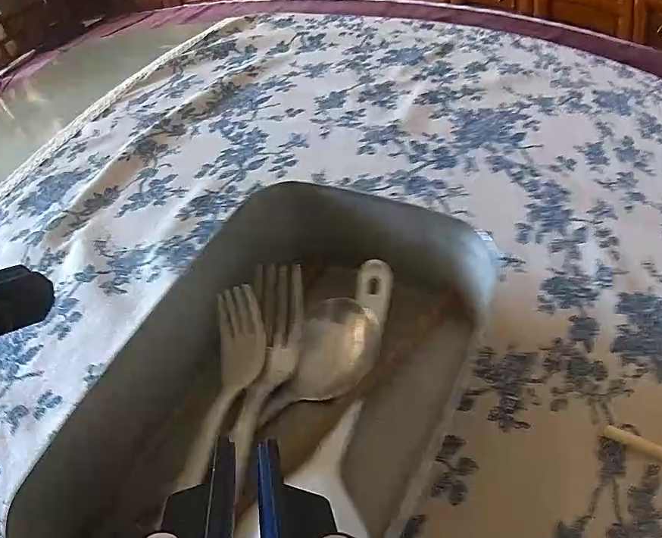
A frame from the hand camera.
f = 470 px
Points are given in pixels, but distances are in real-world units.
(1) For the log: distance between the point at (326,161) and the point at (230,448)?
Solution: 26.4 centimeters.
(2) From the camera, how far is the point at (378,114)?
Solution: 38.4 centimeters.
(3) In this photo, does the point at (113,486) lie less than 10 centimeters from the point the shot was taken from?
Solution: No.
